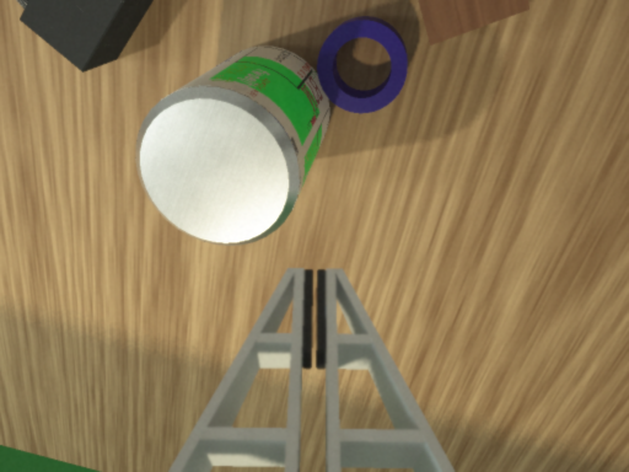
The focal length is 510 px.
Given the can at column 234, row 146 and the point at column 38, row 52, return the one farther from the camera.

The point at column 38, row 52

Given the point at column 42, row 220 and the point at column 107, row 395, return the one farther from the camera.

The point at column 107, row 395

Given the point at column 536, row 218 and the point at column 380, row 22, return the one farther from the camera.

The point at column 536, row 218

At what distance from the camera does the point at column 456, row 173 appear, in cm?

Approximately 31.7 centimetres

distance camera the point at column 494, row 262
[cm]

Approximately 34.2 centimetres

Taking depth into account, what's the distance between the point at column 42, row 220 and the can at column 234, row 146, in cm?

Approximately 24.3 centimetres

